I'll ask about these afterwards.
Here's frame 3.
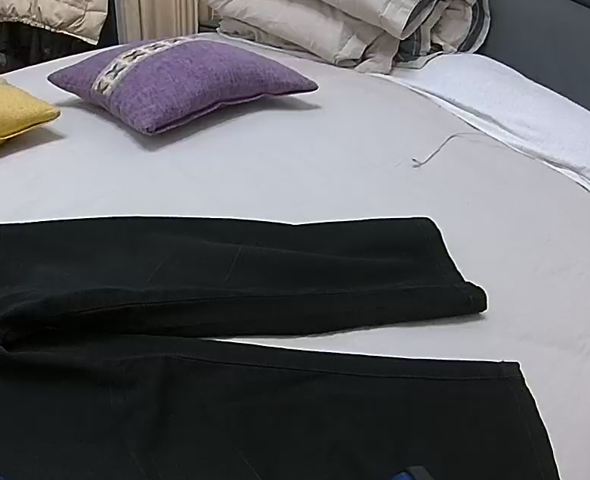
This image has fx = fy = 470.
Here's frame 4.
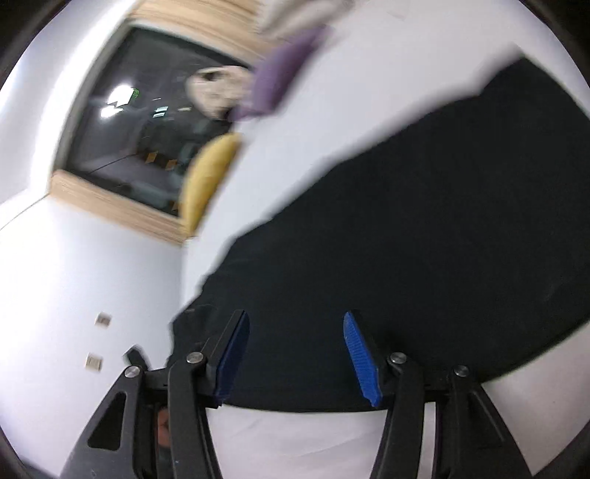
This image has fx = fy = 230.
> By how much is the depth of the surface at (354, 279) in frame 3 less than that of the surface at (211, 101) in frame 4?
1043 mm
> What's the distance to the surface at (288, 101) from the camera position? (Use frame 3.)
1005 mm
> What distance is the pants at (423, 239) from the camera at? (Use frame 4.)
143 mm
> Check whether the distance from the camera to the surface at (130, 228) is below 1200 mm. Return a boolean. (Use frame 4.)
false
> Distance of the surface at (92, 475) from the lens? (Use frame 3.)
264 mm
